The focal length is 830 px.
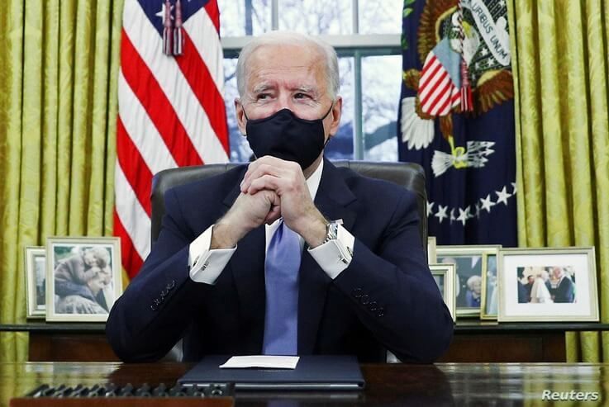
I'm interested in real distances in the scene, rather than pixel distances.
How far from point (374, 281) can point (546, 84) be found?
191 cm

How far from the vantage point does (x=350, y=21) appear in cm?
372

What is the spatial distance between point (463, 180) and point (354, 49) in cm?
82

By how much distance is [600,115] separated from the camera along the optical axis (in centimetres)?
323

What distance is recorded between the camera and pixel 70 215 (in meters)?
3.38

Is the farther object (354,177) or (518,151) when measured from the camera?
(518,151)

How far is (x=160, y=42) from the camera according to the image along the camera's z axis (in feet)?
11.3

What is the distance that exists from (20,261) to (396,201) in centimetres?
198

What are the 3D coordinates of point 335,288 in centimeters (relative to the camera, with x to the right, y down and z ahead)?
(7, 18, 174)

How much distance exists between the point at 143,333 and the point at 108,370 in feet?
0.77

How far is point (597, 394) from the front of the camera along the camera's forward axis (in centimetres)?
115

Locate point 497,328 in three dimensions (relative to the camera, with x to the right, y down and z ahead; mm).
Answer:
(641, 414, 2748)

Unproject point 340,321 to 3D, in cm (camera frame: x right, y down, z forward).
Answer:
(8, 25, 178)

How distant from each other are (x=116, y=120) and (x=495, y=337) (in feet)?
5.72

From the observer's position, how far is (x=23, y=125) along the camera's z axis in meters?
3.40

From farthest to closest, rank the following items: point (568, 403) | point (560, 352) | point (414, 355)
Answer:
point (560, 352)
point (414, 355)
point (568, 403)

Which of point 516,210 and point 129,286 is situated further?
point 516,210

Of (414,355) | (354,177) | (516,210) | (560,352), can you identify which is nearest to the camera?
(414,355)

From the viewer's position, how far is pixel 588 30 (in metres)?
3.26

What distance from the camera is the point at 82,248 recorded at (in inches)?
122

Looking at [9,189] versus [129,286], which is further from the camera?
[9,189]

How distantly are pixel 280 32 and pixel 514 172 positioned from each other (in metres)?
1.66

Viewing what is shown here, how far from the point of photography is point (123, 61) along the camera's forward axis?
11.1ft
